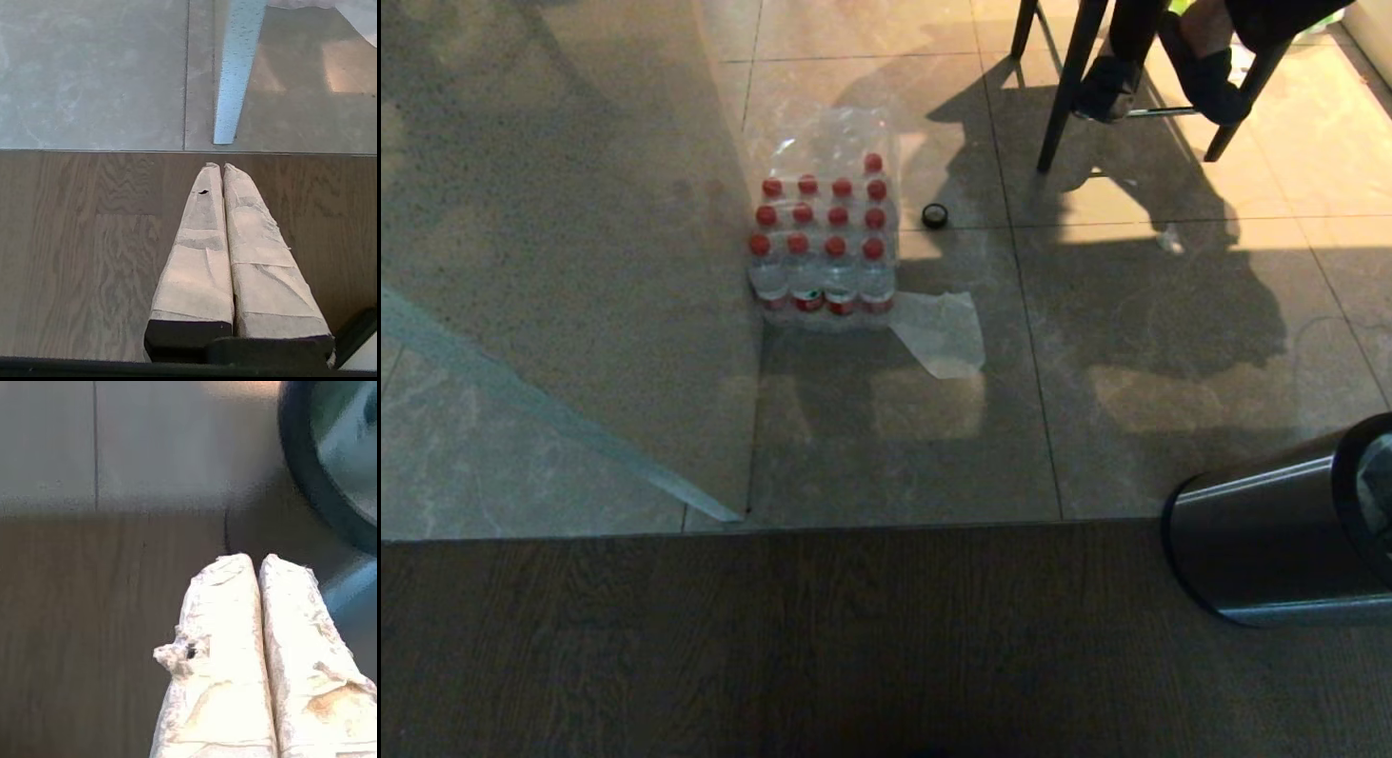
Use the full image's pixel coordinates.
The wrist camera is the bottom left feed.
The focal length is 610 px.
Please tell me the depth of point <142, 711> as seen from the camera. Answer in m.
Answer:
Roughly 0.699 metres from the viewpoint.
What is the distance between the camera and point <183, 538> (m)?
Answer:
Roughly 0.738 metres.
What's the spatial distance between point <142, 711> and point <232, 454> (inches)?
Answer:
Estimated: 12.8 inches.
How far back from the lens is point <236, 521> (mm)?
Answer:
Point <236, 521> sits about 744 millimetres away.
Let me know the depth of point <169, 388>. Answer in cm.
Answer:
Close to 77.7 centimetres.
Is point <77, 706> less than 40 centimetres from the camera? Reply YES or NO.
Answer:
NO
